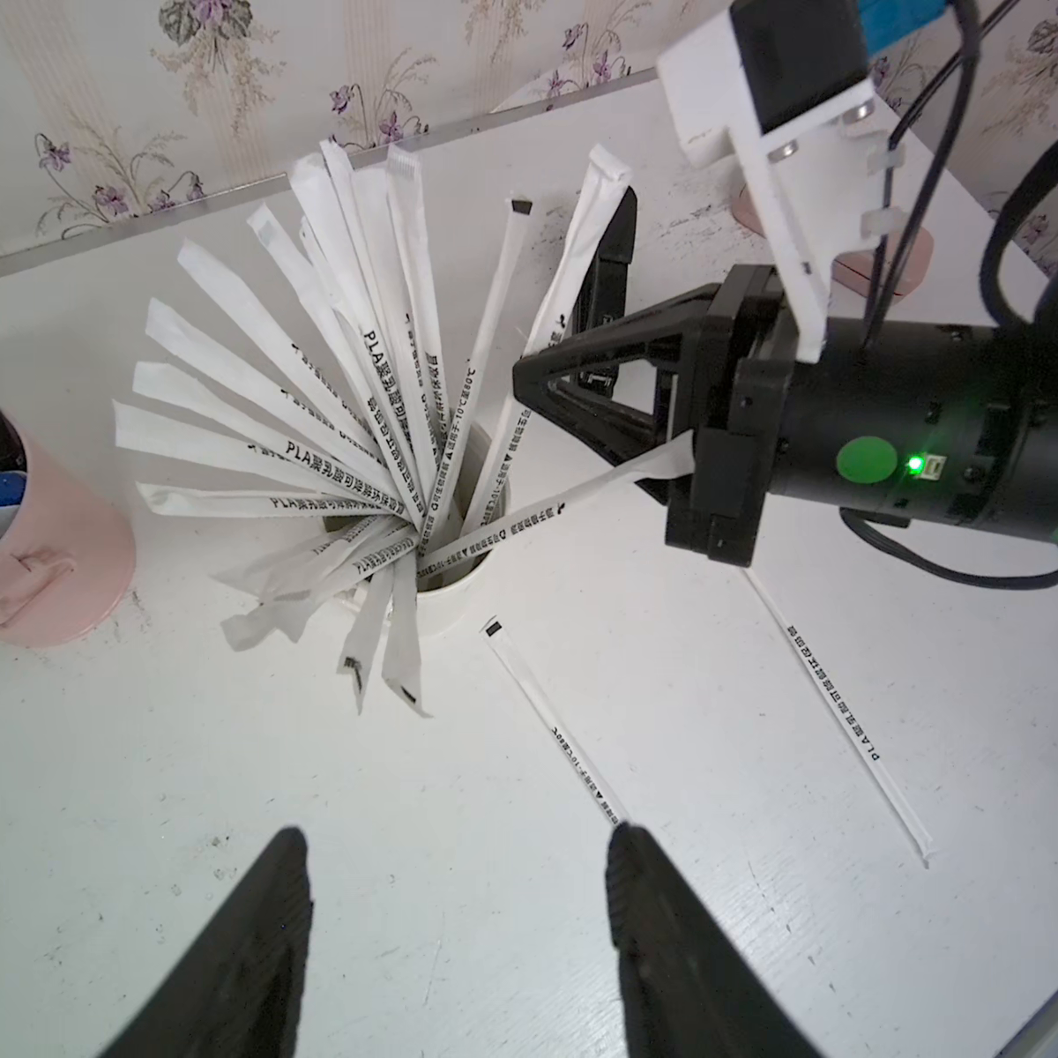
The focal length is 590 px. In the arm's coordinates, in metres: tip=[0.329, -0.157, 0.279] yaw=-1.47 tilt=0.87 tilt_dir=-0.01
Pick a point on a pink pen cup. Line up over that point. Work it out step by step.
Pink pen cup: at (50, 550)
Spot straight below the gripper: (417, 804)
Gap right in the picture ≈ -0.181 m
Gap up in the picture ≈ 0.108 m
Picture right, in the arm's axes = (cos(yaw), sin(yaw)) = (cos(-1.47), sin(-1.47)) = (0.101, -0.995)
Picture up, in the arm's axes = (-sin(yaw), cos(yaw)) = (0.995, 0.101)
Move = gap right × picture right + gap up × picture up = -0.181 × (0.101, -0.995) + 0.108 × (0.995, 0.101) = (0.089, 0.191) m
New position = tip + move = (0.329, -0.157) + (0.089, 0.191) = (0.418, 0.034) m
Length of the move = √(0.089² + 0.191²) = 0.211 m
Lined up before the move (within 0.02 m)? 0.211 ≥ 0.02, so no
